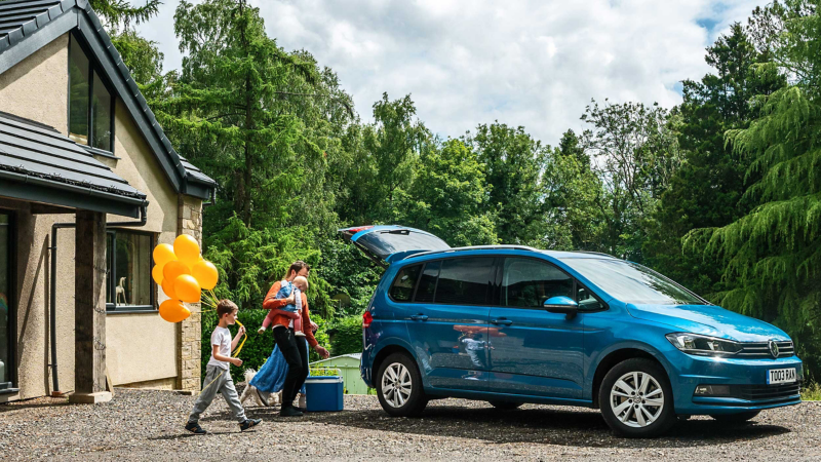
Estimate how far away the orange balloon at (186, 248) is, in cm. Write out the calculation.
Endpoints: (187, 234), (187, 265)
Physical size ≈ 36.0 cm
Size in the image = 265 - 234 = 31 px
Focal length ≈ 830 px
Depth = focal length · physical size / size in the image = 830 · 36.0 / 31 = 963.9 cm
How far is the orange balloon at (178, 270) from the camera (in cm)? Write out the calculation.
Endpoints: (163, 276), (189, 267)
Physical size ≈ 31.6 cm
Size in the image = √((189 - 163)² + (276 - 267)²) = 28 px
Depth = focal length · physical size / size in the image = 830 · 31.6 / 28 = 936.7 cm
